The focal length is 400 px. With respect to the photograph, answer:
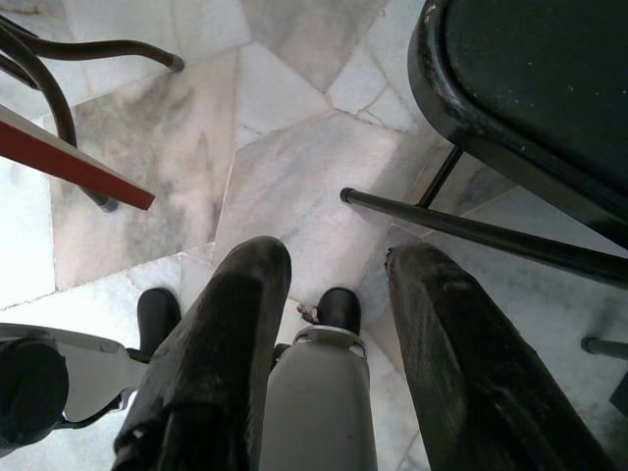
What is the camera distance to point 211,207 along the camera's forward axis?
26.62 inches

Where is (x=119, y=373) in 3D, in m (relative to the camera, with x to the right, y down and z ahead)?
(-0.213, 0.156, 0.435)

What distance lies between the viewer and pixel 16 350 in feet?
1.04

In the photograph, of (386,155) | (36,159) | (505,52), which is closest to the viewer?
(505,52)

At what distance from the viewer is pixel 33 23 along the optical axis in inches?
28.88

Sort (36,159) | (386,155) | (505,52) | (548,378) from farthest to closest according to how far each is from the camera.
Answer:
(386,155), (36,159), (505,52), (548,378)

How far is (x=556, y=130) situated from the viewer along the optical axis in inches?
8.84

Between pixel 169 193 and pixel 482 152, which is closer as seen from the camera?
pixel 482 152

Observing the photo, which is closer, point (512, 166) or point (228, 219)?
point (512, 166)

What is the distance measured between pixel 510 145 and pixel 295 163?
0.47 metres

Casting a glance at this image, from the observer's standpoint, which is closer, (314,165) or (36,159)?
(36,159)

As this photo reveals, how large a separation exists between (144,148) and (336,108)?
33.8cm

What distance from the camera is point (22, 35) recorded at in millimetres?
508

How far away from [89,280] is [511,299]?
0.70m

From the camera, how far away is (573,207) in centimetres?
24.4

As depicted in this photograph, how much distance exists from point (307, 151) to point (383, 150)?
0.12m

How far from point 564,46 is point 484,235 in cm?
18.2

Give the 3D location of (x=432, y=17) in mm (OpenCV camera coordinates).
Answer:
(72, -131, 244)

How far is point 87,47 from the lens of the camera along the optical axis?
0.54 m

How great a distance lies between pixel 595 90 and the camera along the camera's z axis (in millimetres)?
224

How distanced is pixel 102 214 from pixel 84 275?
0.11m

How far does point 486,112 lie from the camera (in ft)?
0.76

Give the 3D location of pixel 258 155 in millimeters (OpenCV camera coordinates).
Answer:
(-94, -127, 675)
